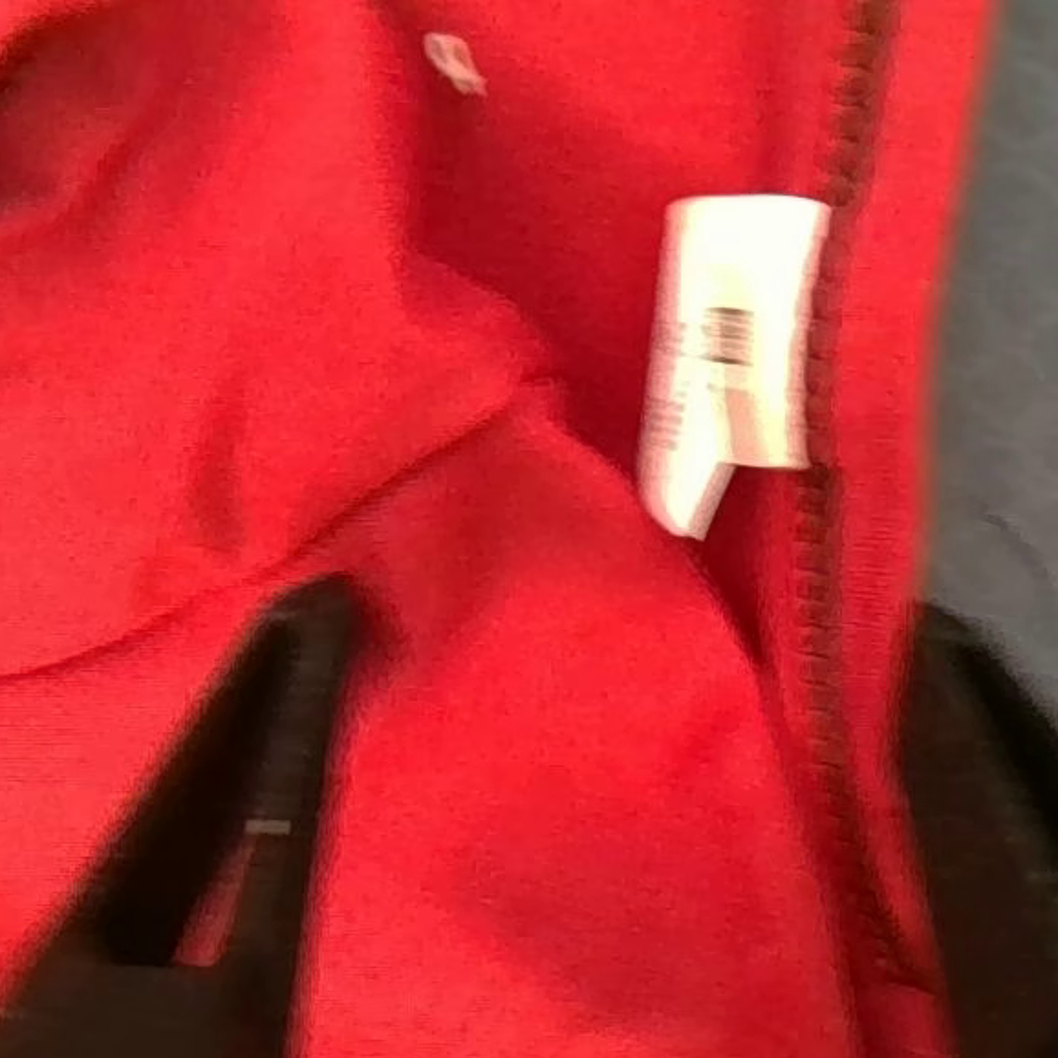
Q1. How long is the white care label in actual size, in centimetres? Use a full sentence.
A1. Lengthwise, the white care label comes in at around 2.8 centimetres.

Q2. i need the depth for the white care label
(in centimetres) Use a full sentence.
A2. The camera sees the white care label at a depth of 10.9 centimetres.

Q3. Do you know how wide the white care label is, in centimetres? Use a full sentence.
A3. A grasp on the white care label requires a jaw opening of about 1.5 centimetres.

